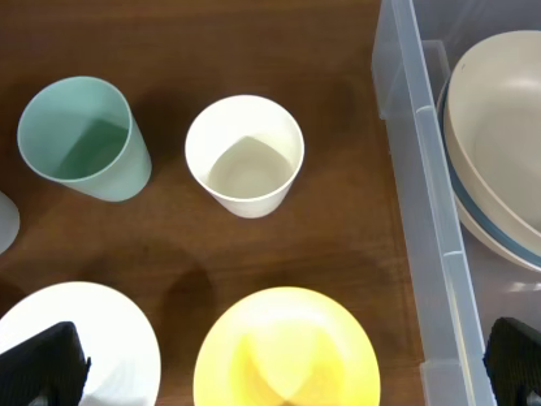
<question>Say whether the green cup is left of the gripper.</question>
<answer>Yes.</answer>
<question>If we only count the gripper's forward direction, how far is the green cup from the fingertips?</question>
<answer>About 252 mm.</answer>
